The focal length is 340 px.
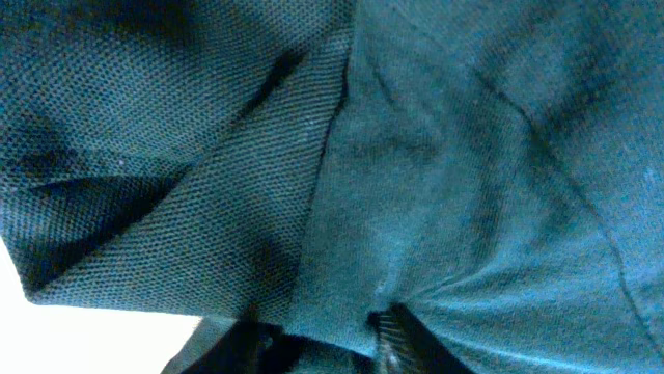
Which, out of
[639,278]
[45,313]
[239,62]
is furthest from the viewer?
[45,313]

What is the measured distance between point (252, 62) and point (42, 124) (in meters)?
0.039

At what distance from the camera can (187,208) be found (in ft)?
0.219

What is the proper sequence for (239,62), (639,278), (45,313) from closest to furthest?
1. (239,62)
2. (639,278)
3. (45,313)

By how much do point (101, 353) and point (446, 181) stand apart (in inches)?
5.88

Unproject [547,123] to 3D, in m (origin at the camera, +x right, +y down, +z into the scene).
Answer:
(0.049, -0.014, 0.075)

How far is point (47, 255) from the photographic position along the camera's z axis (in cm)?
6.4

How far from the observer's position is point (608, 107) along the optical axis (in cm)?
7.2

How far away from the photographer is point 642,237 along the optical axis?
0.265 feet

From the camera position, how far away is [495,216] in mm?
80

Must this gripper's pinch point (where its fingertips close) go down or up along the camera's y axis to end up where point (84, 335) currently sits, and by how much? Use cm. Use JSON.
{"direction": "down", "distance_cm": 2.3}

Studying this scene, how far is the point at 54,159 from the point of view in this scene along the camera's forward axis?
0.061 meters

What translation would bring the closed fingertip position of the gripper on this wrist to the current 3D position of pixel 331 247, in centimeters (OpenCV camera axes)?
(0.1, -2.1, -1.7)

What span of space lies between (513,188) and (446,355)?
4.1cm

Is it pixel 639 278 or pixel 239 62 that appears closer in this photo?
pixel 239 62

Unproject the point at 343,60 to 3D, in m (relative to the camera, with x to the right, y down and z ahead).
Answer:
(0.003, -0.026, 0.069)

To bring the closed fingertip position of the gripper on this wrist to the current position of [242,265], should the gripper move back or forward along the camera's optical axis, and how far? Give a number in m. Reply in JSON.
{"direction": "back", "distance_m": 0.023}

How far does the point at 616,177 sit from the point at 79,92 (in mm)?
111

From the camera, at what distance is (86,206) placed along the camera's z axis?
66 millimetres

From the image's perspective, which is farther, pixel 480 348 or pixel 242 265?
pixel 480 348

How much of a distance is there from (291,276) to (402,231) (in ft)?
0.091

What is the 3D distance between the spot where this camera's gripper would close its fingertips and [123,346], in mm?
93

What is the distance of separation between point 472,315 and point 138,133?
0.090 meters

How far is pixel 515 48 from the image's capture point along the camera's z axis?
7.0 centimetres

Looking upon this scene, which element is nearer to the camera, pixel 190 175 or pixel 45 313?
pixel 190 175

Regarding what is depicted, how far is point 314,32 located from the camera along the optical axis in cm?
6.7

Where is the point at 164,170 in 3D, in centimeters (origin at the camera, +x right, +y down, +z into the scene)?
(-3.4, -0.3, 6.9)
